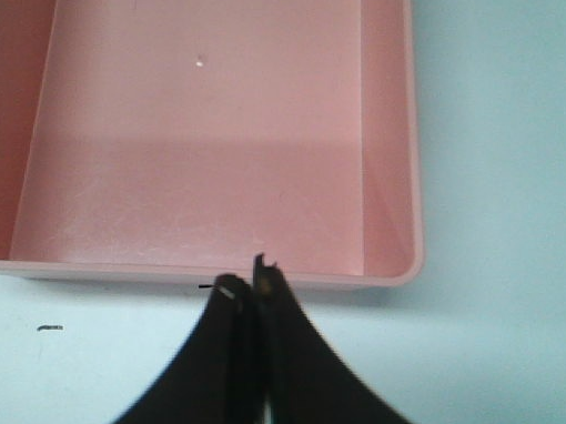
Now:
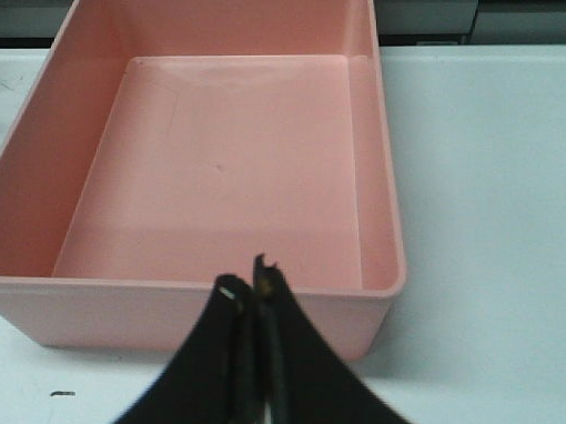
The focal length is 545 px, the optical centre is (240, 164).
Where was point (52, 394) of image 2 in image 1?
[39, 329]
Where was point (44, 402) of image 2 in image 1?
[32, 337]
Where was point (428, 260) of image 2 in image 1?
[438, 174]
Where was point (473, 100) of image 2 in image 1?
out of view
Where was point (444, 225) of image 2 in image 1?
[459, 131]
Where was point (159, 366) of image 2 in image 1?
[149, 298]
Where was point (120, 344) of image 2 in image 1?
[105, 280]
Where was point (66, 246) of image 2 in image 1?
[31, 161]
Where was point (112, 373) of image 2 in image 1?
[100, 306]
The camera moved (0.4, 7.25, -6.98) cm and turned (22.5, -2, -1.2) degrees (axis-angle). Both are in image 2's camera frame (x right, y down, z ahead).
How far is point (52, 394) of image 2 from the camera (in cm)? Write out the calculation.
Same point in image 1: (39, 329)
Lens distortion: small
With the camera's turn undone = (39, 329) rotated by (-22.5, 2, 1.2) degrees = (10, 600)
Parallax in y = 600 − 394 = 206 px
Pixels from centre = 600 − 164 = 436 px
Depth = (focal length × move down − pixels from centre × move ahead) ÷ parallax = (545 × 7.25 − 436 × (-6.98)) ÷ 206 = (3951.25 − (-3043.28)) ÷ 206 = 6994.53 ÷ 206 = 34.0 cm
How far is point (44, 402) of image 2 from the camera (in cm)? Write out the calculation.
Same point in image 1: (32, 337)
Lens distortion: small
With the camera's turn undone = (32, 337) rotated by (-22.5, 2, 1.2) degrees = (0, 612)
Parallax in y = 612 − 402 = 210 px
Pixels from centre = 612 − 164 = 448 px
Depth = (focal length × move down − pixels from centre × move ahead) ÷ parallax = (545 × 7.25 − 448 × (-6.98)) ÷ 210 = (3951.25 − (-3127.04)) ÷ 210 = 7078.29 ÷ 210 = 33.7 cm
